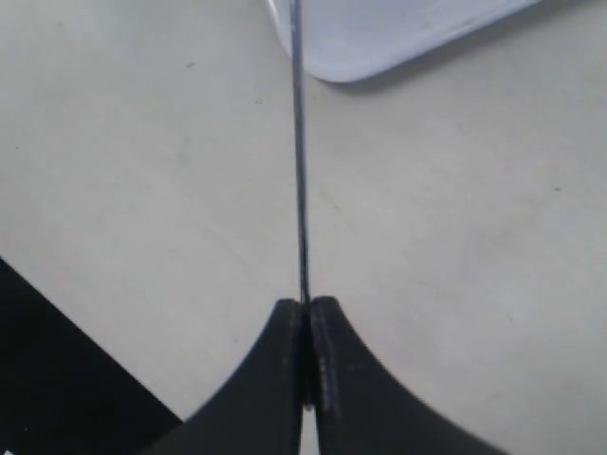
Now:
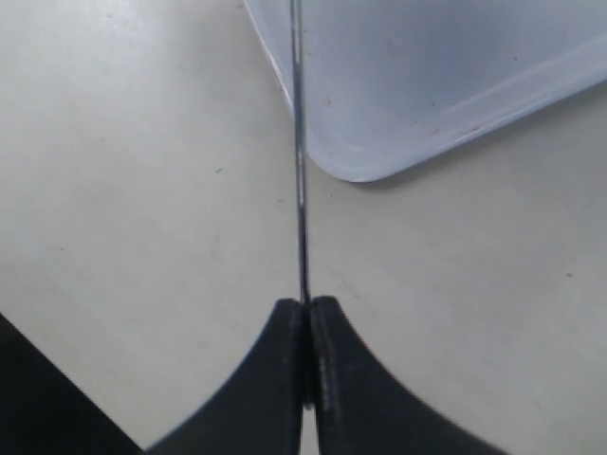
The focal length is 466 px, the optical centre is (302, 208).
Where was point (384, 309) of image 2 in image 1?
[361, 218]
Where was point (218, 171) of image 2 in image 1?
[189, 67]
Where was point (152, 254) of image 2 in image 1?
[119, 158]
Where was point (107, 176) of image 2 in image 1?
[67, 71]
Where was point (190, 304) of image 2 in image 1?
[160, 211]
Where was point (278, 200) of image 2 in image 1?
[254, 102]
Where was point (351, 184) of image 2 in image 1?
[332, 85]
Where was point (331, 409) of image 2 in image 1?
on the gripper
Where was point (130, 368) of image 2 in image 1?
[99, 274]
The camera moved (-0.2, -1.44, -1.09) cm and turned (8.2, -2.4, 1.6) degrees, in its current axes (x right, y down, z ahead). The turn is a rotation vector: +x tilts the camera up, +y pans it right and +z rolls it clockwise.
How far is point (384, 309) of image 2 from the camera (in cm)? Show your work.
Same point in image 1: (361, 218)
Lens distortion: small
Corrected for the turn = (361, 218) rotated by (-8.2, 2.4, -1.6) degrees = (383, 284)
Shift in y = 284 - 309 = -25 px
Pixels from centre = 284 - 208 = 76 px
Depth = (focal length * move down - pixels from centre * move ahead) / shift = (466 * (-1.44) - 76 * (-1.09)) / (-25) = (-671.04 - (-82.84)) / (-25) = -588.2 / (-25) = 23.5 cm
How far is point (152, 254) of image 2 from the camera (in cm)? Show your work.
Same point in image 1: (119, 158)
Lens distortion: small
Corrected for the turn = (119, 158) rotated by (-8.2, 2.4, -1.6) degrees = (142, 230)
Shift in y = 230 - 254 = -24 px
Pixels from centre = 230 - 208 = 22 px
Depth = (focal length * move down - pixels from centre * move ahead) / shift = (466 * (-1.44) - 22 * (-1.09)) / (-24) = (-671.04 - (-23.98)) / (-24) = -647.06 / (-24) = 27.0 cm
